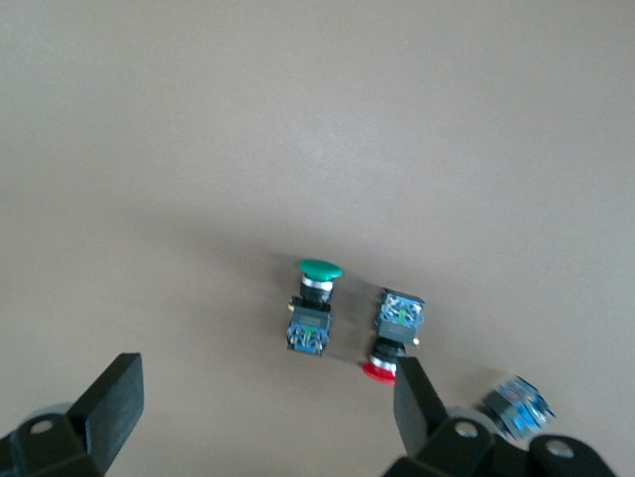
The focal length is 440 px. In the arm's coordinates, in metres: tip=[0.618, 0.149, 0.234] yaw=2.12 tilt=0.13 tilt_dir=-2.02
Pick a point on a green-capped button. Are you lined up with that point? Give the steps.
Green-capped button: at (316, 269)
Going straight down, the gripper lands at: (304, 278)
Gap right in the picture ≈ 0.011 m
Gap up in the picture ≈ 0.008 m
Picture right, in the arm's axes = (cos(yaw), sin(yaw)) = (cos(2.12), sin(2.12)) = (-0.522, 0.853)
Picture up, in the arm's axes = (-sin(yaw), cos(yaw)) = (-0.853, -0.522)
Move = gap right * picture right + gap up * picture up = 0.011 * (-0.522, 0.853) + 0.008 * (-0.853, -0.522) = (-0.013, 0.005) m
Target = tip + move = (0.618, 0.149) + (-0.013, 0.005) = (0.605, 0.154) m
Length of the move = sqrt((-0.013)^2 + 0.005^2) = 0.014 m
Lined up (within 0.02 m)? 0.014 < 0.02, so yes
